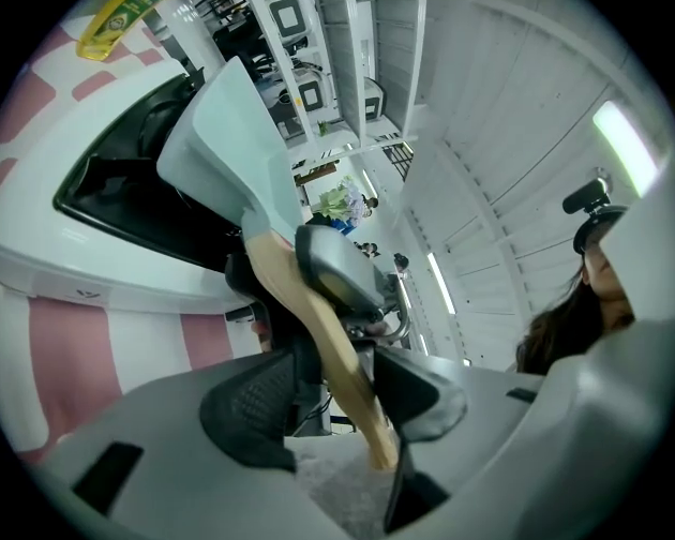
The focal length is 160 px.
[INFO] depth to pixel 462,212: 6.7 feet.
[INFO] pixel 325,135 vs pixel 324,201 nearer: Pixel 324,201.
[INFO] pixel 464,346 camera depth: 9.5 feet.
[INFO] camera distance pixel 416,191 minus pixel 480,288: 2.7 feet.
[INFO] straight-line distance pixel 415,129 to pixel 325,135: 3.9 feet.
[INFO] depth of pixel 415,129: 5.0 feet.
